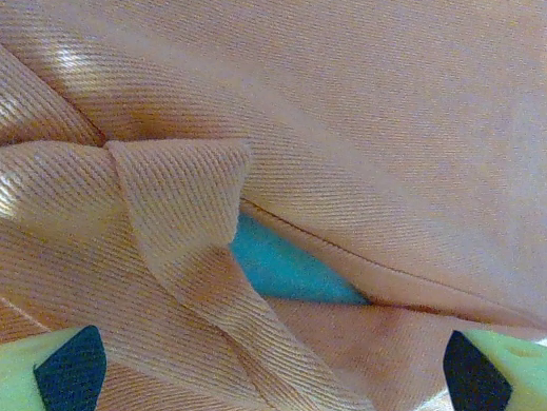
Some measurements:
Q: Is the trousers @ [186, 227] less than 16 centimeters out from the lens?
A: yes
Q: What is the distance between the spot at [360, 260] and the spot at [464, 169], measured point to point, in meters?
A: 0.089 meters
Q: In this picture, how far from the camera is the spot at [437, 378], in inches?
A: 5.8 inches
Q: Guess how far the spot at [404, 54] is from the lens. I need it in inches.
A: 7.2 inches
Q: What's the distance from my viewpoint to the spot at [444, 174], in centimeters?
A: 19.9 centimeters
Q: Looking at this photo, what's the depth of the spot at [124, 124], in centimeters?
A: 10.1 centimeters
